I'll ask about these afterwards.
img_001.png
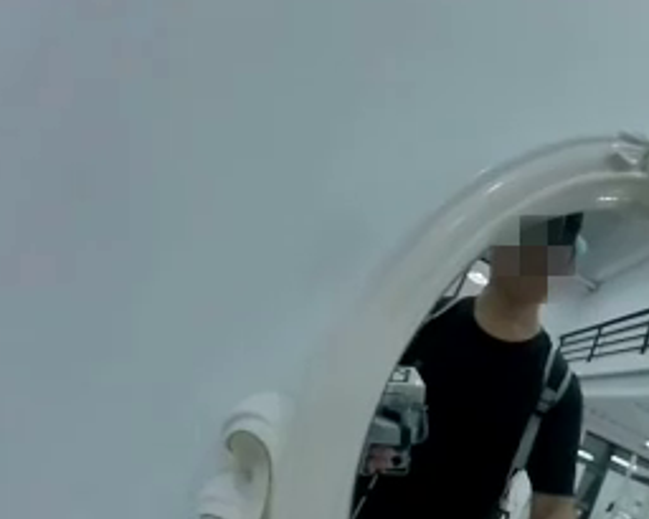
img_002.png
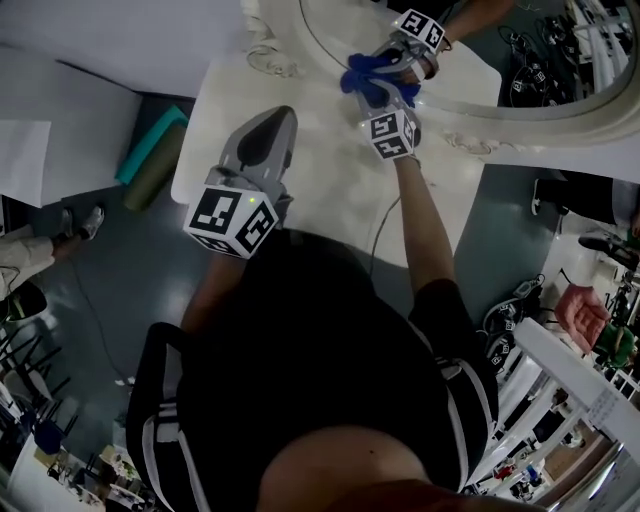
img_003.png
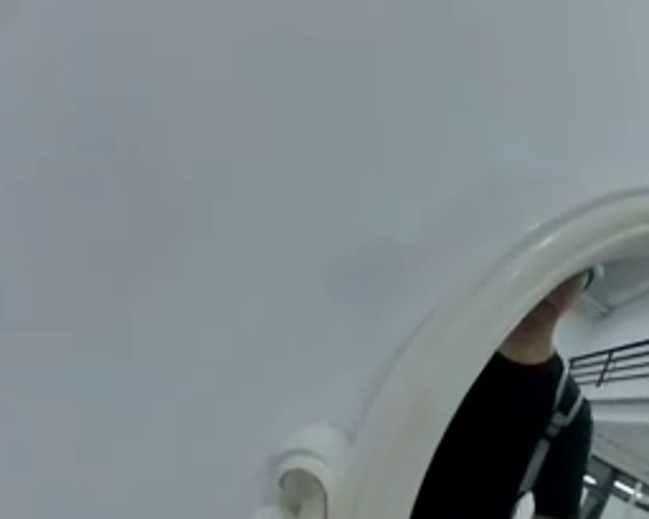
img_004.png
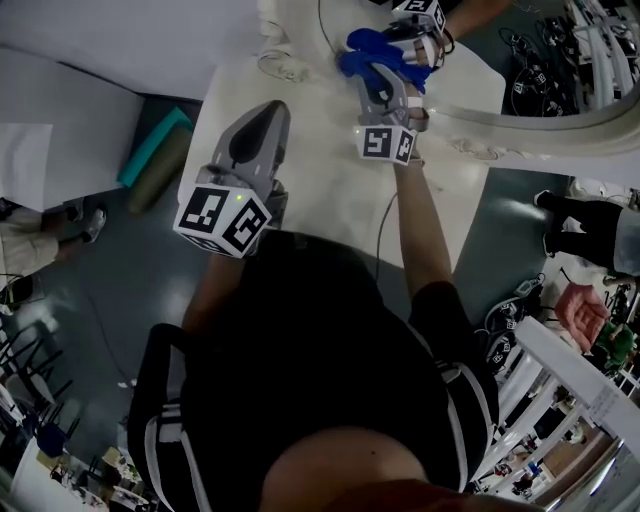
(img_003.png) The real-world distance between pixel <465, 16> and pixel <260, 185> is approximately 10 inches.
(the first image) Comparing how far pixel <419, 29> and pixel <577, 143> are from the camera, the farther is pixel <419, 29>.
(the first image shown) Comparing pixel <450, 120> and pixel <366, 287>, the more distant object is pixel <450, 120>.
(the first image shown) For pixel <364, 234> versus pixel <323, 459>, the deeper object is pixel <364, 234>.
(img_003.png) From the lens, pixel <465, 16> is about 14 inches away.
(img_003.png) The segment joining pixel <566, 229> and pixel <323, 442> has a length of 9 inches.
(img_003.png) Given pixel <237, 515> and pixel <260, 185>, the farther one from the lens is pixel <260, 185>.
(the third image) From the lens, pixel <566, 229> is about 10 inches away.
